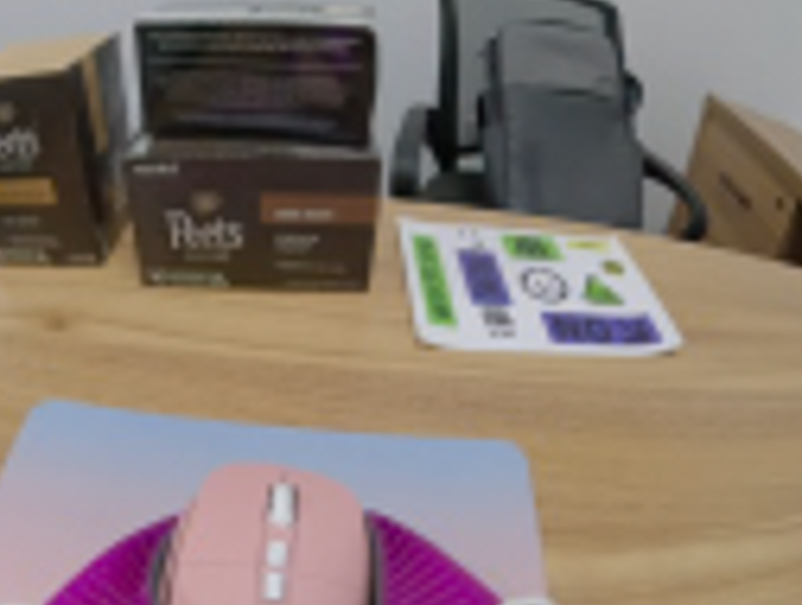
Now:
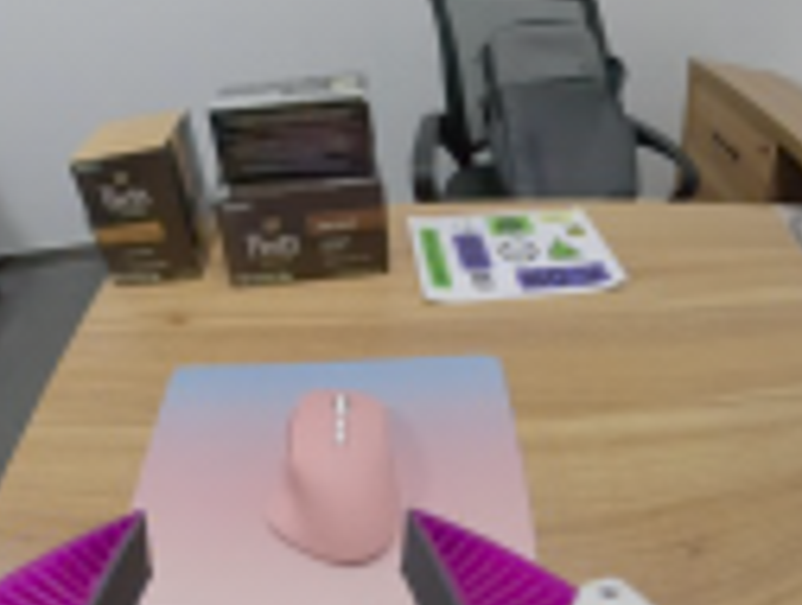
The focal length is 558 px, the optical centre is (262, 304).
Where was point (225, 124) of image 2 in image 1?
[157, 45]
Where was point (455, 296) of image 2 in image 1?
[460, 340]
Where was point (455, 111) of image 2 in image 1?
[446, 107]
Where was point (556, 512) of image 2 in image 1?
out of view
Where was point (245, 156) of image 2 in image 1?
[180, 96]
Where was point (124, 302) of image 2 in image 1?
out of view
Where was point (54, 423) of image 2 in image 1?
out of view
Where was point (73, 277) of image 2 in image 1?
hidden
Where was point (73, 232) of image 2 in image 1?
hidden
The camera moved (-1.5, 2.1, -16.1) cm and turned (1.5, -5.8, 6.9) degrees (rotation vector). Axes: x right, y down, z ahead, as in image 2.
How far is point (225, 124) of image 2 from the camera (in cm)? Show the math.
In image 1: (157, 45)
Lens distortion: too large to triangulate
Depth by eye ≈ 45.3 cm
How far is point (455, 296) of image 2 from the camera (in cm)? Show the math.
In image 1: (460, 340)
Lens distortion: too large to triangulate
Depth by eye ≈ 46.9 cm
